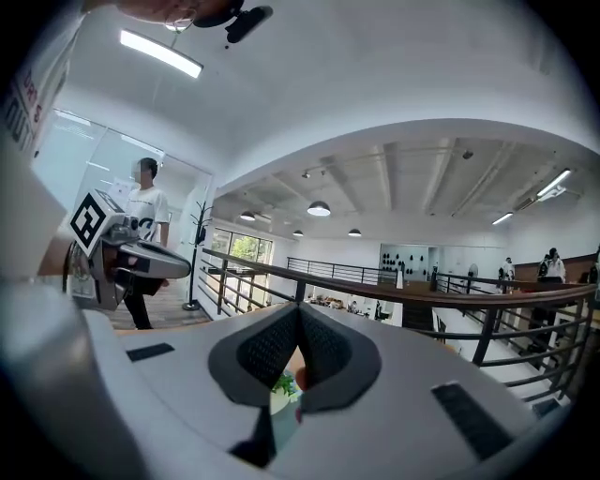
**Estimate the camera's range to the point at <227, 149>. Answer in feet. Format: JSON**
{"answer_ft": 8.2}

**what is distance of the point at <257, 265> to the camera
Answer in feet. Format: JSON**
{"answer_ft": 4.6}

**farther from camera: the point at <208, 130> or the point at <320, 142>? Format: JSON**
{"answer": "point at <208, 130>"}

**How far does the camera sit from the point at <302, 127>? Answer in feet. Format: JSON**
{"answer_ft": 4.5}

